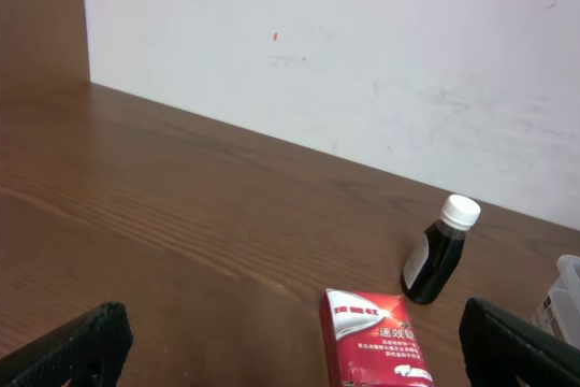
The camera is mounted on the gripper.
real length of the dark bottle? Reply in plain English. Answer: I'd guess 11.5 centimeters.
Can you measure the small red carton at (x=374, y=353) to the dark bottle at (x=436, y=254)? Reply in plain English. Answer: approx 12.6 centimeters
